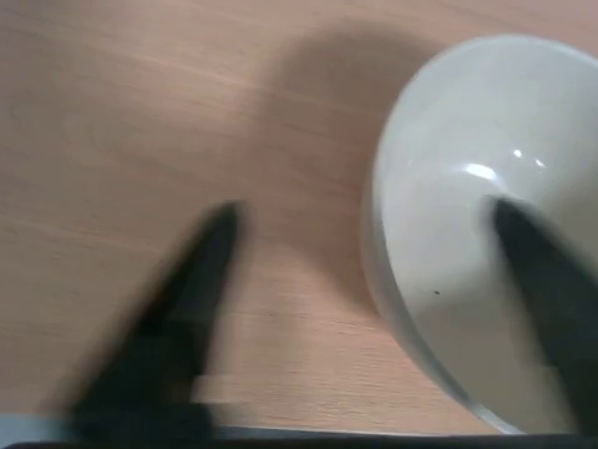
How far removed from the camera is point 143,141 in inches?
7.25

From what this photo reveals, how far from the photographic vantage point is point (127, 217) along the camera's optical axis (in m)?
0.18

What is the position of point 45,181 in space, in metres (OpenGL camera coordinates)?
(-0.106, 0.018, -0.182)

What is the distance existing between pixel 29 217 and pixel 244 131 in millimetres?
96

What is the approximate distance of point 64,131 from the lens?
182 mm

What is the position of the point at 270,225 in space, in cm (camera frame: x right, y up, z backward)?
(-1.2, 0.0, -18.9)

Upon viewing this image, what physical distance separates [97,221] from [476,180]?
7.09 inches

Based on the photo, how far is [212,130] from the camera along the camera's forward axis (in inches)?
7.35

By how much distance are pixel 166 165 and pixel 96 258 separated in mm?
49

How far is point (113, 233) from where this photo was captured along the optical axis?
0.18 metres

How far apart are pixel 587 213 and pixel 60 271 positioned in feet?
0.81

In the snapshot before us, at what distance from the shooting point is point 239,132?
0.616 ft

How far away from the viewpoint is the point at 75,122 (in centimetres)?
18.2

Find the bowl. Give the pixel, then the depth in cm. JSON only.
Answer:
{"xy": [564, 213], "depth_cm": 19.6}

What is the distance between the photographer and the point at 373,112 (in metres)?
0.20
